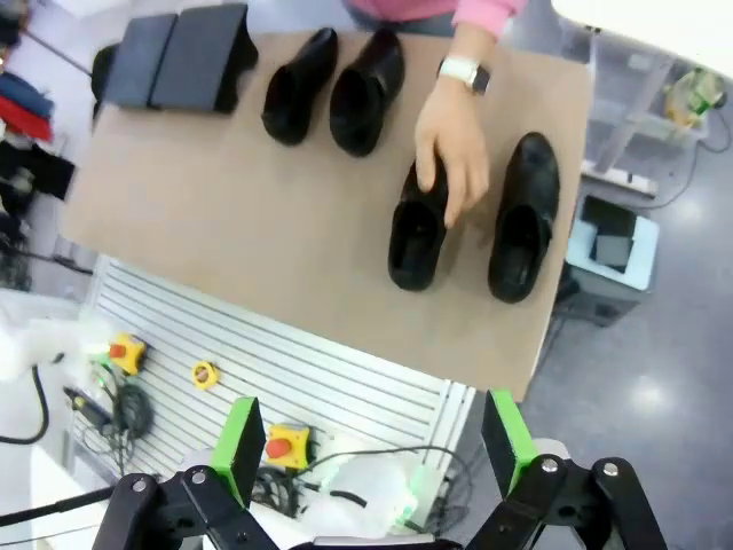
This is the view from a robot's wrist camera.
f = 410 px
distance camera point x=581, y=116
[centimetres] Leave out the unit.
60.6
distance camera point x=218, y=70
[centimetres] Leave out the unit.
72.8
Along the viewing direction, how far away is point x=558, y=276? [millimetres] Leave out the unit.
592
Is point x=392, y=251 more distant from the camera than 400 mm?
Yes.
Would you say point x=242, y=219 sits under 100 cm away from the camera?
Yes.
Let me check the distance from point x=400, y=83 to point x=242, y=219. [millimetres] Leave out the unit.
384
